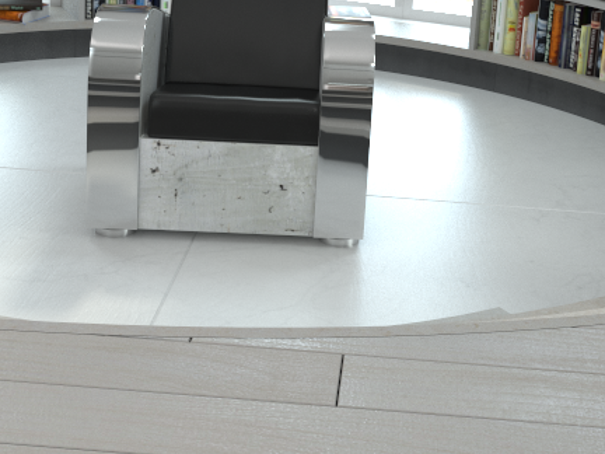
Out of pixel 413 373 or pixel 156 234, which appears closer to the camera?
pixel 413 373

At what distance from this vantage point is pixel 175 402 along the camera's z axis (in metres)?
1.46

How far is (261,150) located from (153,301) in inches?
22.5

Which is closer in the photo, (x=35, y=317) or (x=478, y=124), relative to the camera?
(x=35, y=317)

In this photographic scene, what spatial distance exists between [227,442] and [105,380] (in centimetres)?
20

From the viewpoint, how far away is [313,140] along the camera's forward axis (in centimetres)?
363

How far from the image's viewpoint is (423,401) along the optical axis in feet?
4.87

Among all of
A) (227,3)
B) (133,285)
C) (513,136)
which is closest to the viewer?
(133,285)

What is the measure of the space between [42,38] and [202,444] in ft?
14.9

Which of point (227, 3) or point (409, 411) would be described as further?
point (227, 3)

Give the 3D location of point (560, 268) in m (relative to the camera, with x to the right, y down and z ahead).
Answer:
(0.77, 0.12, 3.69)

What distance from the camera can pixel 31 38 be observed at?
5622 mm

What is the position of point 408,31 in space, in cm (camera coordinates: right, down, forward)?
(51, -93, 587)

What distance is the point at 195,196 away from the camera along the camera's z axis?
3687 mm

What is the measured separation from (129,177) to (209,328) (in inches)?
81.6

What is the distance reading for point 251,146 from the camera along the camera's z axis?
3.63 meters

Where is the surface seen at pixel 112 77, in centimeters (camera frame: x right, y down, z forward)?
(-54, -43, 356)

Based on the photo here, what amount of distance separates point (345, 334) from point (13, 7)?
14.1 ft

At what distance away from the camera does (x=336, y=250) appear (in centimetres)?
374

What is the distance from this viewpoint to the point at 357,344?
1.61m

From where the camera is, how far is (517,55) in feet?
18.1

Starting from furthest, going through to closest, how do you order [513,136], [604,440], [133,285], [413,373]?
[513,136]
[133,285]
[413,373]
[604,440]

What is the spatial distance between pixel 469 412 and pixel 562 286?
2.17m
